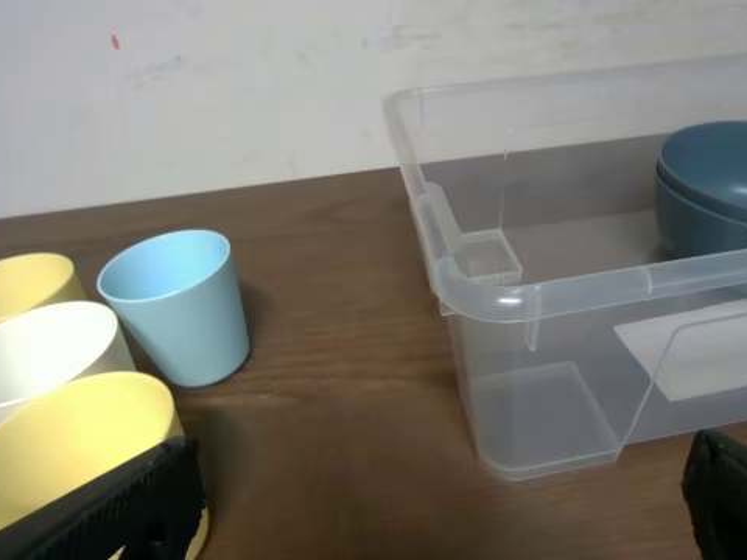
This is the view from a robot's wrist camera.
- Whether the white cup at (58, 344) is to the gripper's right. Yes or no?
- no
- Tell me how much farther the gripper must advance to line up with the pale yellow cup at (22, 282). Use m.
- 0.216m
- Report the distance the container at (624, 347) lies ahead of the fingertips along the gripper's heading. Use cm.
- 10.6cm
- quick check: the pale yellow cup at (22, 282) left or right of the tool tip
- left
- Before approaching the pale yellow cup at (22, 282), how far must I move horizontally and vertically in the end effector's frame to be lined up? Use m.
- 0.263m to the left and 0.070m down
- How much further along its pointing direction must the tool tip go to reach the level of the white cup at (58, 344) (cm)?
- 16.7cm
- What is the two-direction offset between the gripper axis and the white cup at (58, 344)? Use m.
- 0.212m to the left and 0.085m down
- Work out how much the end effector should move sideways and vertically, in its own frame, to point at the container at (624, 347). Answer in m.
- 0.081m to the right and 0.045m down
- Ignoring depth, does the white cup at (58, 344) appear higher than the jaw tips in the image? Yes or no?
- yes
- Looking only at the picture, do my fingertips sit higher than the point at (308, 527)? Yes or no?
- yes
